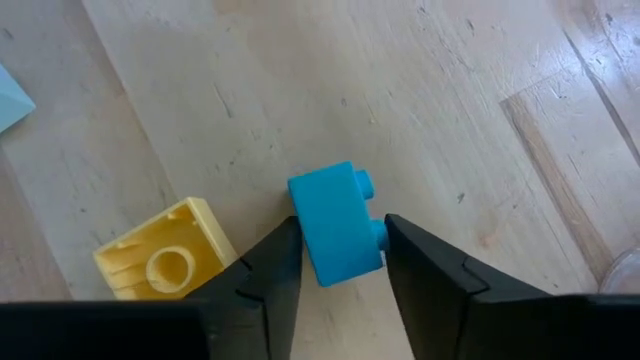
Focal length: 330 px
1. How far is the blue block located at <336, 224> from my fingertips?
1.7 cm
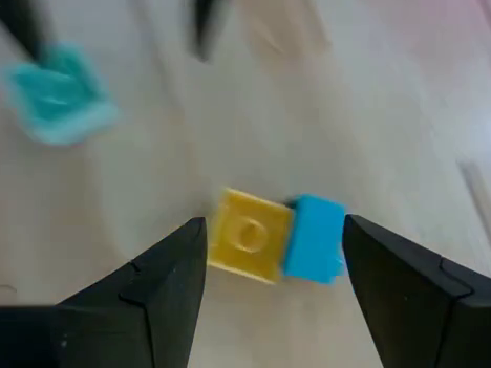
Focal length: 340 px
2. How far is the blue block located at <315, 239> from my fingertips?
2.9 cm
